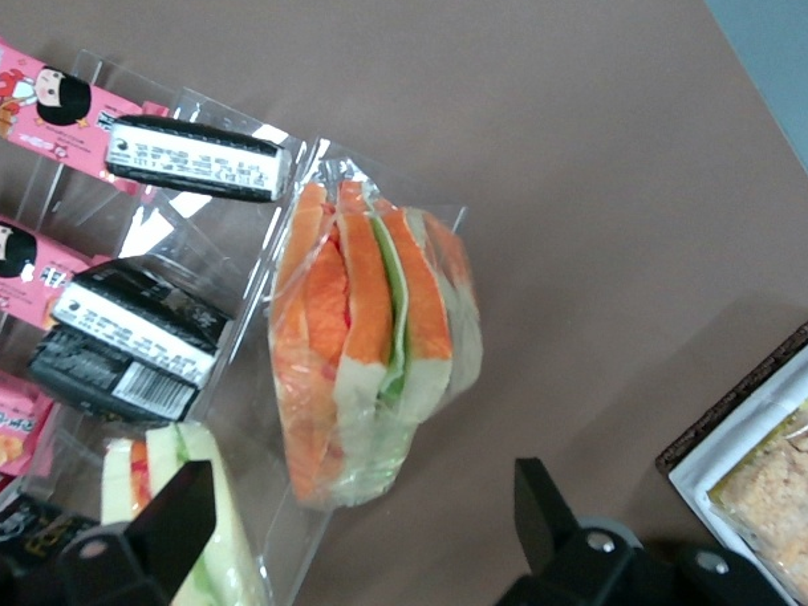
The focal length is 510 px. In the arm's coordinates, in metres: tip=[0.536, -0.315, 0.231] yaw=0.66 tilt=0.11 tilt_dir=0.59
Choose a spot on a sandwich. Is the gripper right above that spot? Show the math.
Sandwich: pixel (368, 353)
Where the gripper would land: (366, 437)
Error right in the picture ≈ 0.000 m
Error up in the picture ≈ 0.039 m
Picture right, in the arm's axes = (cos(yaw), sin(yaw)) = (cos(0.66), sin(0.66)) = (0.790, 0.613)
Picture up, in the arm's axes = (-sin(yaw), cos(yaw)) = (-0.613, 0.790)
Move = error right * picture right + error up * picture up = 0.000 * (0.790, 0.613) + 0.039 * (-0.613, 0.790) = (-0.024, 0.031) m
New position = tip + move = (0.536, -0.315) + (-0.024, 0.031) = (0.512, -0.284) m
Distance to move = sqrt((-0.024)^2 + 0.031^2) = 0.039 m
Lined up (within 0.02 m)? 0.039 >= 0.02, so no
